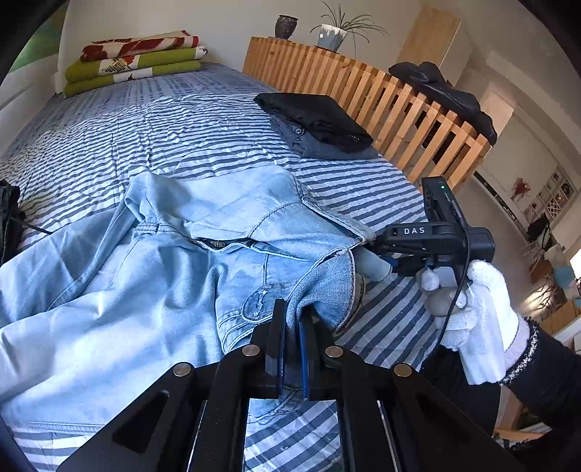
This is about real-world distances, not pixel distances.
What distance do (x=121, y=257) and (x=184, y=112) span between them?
0.537 m

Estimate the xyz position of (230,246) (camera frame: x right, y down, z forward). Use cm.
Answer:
(-6.0, 0.0, 21.2)

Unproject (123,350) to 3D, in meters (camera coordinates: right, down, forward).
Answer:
(-0.164, 0.101, 0.155)

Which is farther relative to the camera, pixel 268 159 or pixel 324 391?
pixel 268 159

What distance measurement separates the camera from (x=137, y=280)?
0.182 metres

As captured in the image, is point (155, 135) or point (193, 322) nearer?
point (193, 322)

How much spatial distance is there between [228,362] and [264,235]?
140mm

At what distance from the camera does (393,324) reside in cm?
26.5

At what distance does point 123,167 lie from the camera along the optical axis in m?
0.324

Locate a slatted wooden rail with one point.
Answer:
(381, 105)

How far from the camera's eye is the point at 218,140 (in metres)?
0.452

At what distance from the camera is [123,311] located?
0.568ft

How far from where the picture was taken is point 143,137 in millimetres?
399

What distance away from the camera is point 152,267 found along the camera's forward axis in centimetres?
18.9

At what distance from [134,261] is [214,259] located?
0.289ft

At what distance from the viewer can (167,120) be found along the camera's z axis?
47.8 cm

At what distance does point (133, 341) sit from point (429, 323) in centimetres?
38.4

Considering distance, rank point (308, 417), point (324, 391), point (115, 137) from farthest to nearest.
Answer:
point (115, 137)
point (308, 417)
point (324, 391)
